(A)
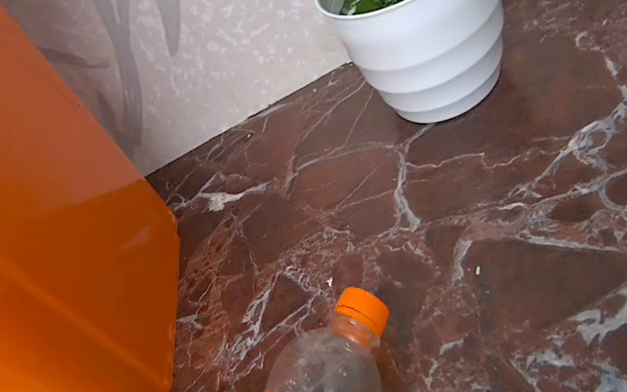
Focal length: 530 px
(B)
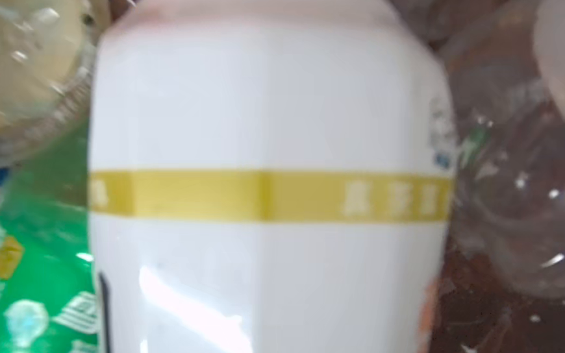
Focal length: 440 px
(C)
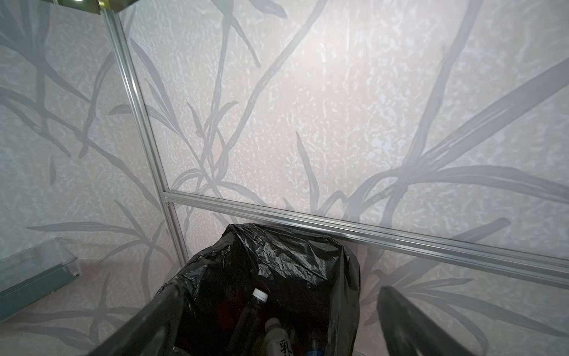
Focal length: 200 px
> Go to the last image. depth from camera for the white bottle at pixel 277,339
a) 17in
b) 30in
a
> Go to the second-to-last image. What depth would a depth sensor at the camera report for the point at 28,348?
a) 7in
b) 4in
b
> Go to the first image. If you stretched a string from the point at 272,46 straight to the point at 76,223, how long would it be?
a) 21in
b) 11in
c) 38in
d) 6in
b
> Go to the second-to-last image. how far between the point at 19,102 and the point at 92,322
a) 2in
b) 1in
a
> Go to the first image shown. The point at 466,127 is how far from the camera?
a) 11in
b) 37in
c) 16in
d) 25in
c
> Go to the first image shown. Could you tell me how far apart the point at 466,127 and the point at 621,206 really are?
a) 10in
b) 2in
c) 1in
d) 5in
d
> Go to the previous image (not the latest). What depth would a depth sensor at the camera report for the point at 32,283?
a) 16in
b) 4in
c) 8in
b
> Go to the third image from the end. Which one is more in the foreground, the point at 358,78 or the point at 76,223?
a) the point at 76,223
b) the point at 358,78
a
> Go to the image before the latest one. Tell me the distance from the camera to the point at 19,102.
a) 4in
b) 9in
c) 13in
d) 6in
a
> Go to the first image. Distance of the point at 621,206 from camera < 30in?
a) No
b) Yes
b
